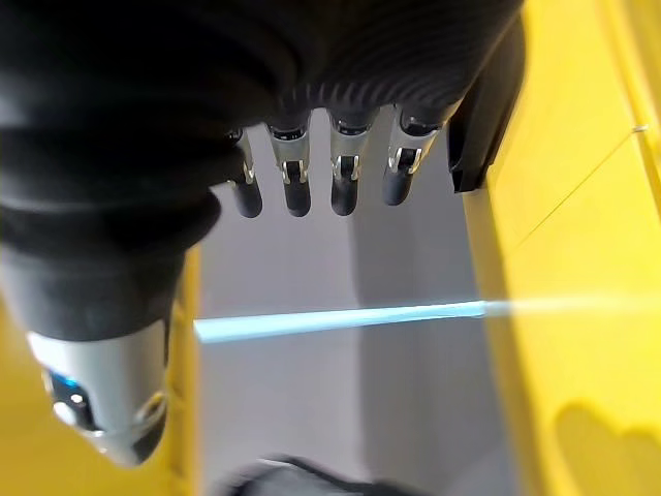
[request] How far is the point at (368, 426) from where the picture was taken in inches? Digits only.
[reply] 34.7
[request] How far is the point at (328, 273) from where the picture was taken in inches? Digits only.
[reply] 40.3
[request] How far is the point at (627, 250) from where the picture was taken in inches? Digits only.
[reply] 10.7
[request] How far is the point at (135, 330) from where the picture was taken in inches? Digits only.
[reply] 3.2
[request] How far is the point at (445, 326) from where the picture was taken in inches? Digits only.
[reply] 34.9
[request] How far is the point at (296, 336) from where the picture was taken in inches? Digits only.
[reply] 39.5
[request] Find the depth of the point at (156, 396). In inches, please. Digits only.
[reply] 4.0
